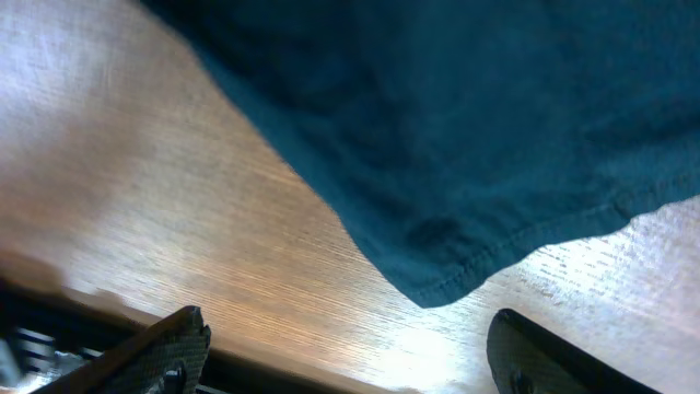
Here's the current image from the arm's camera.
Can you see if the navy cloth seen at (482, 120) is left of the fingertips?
no
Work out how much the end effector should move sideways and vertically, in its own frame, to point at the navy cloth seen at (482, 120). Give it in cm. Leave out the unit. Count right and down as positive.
(4.7, -4.4)
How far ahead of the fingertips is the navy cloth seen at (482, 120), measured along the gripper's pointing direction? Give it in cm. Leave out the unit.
5.1
